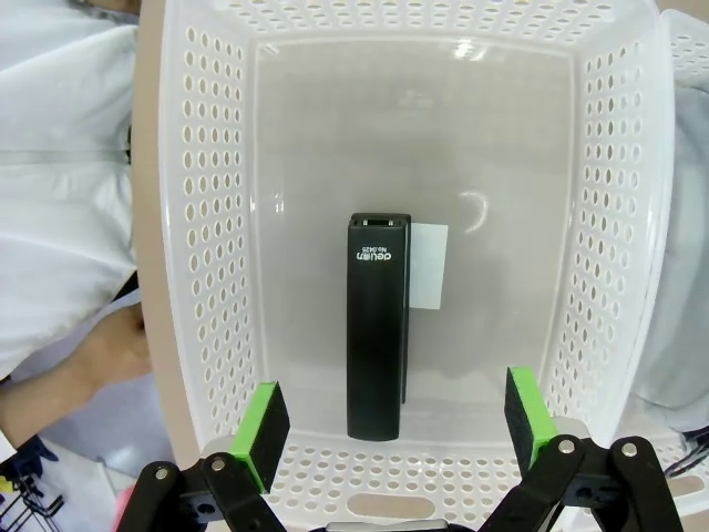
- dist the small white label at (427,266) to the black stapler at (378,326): 54 millimeters
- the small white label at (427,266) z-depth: 227 millimeters
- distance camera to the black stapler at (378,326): 192 millimeters
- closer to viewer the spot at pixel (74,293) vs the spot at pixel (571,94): The spot at pixel (571,94)
